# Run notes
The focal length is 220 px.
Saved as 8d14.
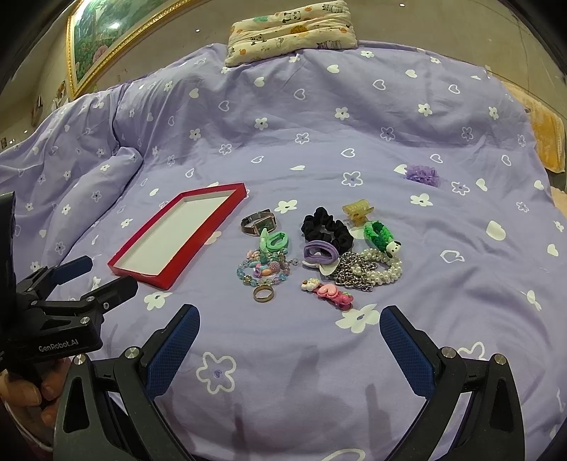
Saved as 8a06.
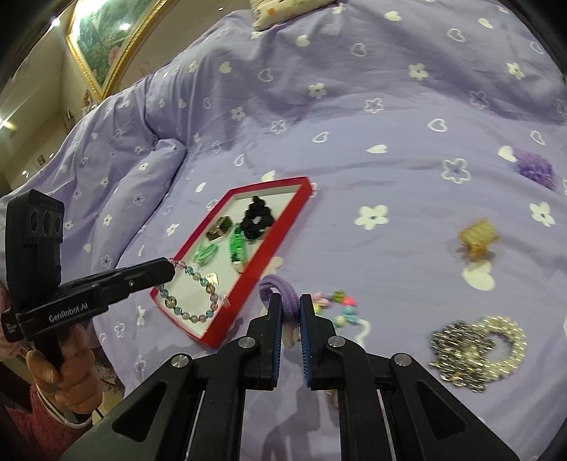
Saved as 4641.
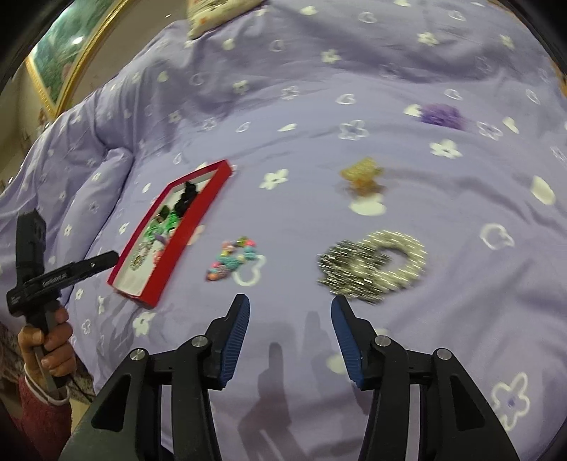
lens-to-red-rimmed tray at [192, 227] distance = 12.3 inches
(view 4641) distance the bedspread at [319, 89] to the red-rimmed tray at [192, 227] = 16.2 inches
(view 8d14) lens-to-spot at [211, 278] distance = 11.1 inches
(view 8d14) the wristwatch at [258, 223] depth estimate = 13.7 inches
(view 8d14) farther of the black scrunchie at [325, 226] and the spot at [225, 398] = the black scrunchie at [325, 226]
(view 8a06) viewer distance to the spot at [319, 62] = 15.4 inches
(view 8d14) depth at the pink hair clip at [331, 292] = 8.5 inches
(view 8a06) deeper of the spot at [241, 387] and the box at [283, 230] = the box at [283, 230]
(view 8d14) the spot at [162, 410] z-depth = 5.4 inches
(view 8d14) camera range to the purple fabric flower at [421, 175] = 14.0 inches
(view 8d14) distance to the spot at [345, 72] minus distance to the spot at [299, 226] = 5.5 inches
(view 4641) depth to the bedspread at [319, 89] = 16.2 inches
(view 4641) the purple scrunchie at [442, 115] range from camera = 8.7 inches
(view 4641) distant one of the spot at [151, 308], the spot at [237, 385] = the spot at [151, 308]
